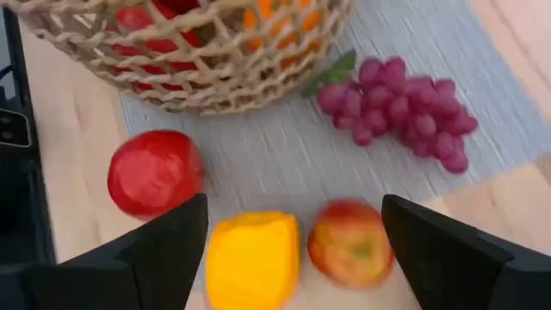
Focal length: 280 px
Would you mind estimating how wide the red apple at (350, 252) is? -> The red apple at (350, 252): about 58 mm.
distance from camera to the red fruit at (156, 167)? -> 210 mm, roughly.
